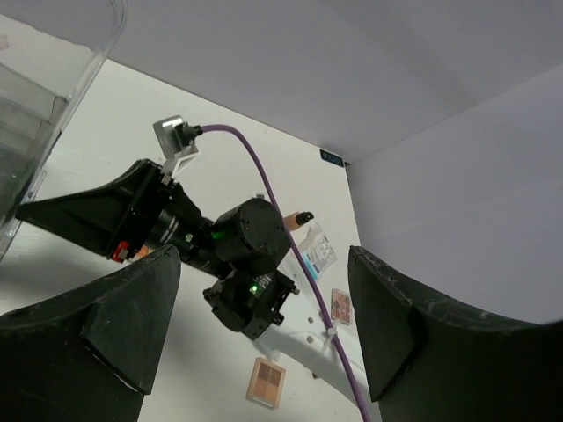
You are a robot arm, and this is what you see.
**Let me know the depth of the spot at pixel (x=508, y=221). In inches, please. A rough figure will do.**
30 inches

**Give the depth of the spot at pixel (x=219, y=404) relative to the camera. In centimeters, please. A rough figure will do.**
54 centimeters

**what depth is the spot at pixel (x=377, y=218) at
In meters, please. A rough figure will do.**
1.01 meters

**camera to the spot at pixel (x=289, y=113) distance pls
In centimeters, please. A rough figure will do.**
82 centimeters

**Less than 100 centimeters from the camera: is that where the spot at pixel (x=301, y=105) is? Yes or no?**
yes

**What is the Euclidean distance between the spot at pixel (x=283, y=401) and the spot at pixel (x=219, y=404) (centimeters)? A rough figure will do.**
14 centimeters

